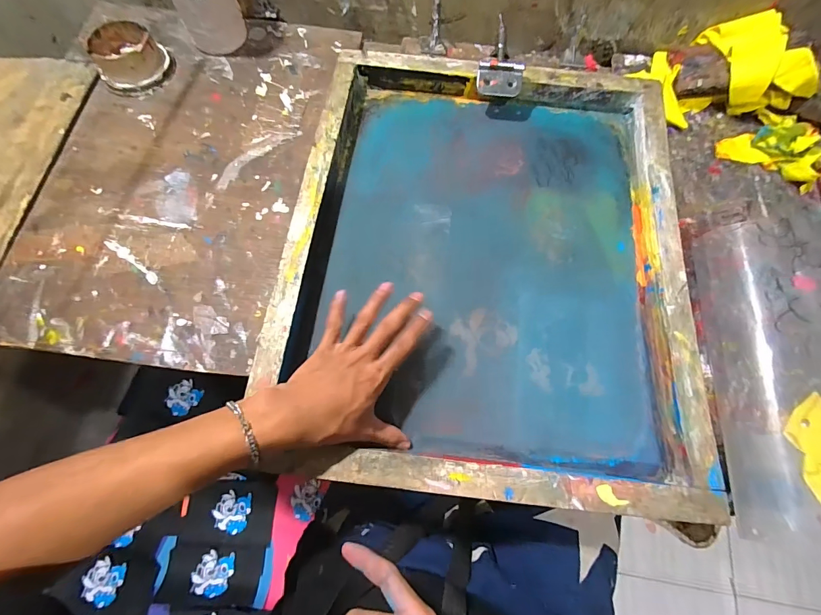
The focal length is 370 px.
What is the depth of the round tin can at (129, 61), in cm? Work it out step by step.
Edges: (89, 57), (171, 57)
Physical size: about 12.1 cm
Size in pixels = 171 - 89 = 82 px
Distance from the camera = focal length * physical size / size in pixels = 370 * 12.1 / 82 = 54.6 cm
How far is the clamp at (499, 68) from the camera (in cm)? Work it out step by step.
Edges: (501, 14), (486, 97)
Physical size: about 11.9 cm
Size in pixels = sqrt((501 - 486)^2 + (97 - 14)^2) = 84 px
Distance from the camera = focal length * physical size / size in pixels = 370 * 11.9 / 84 = 52.4 cm
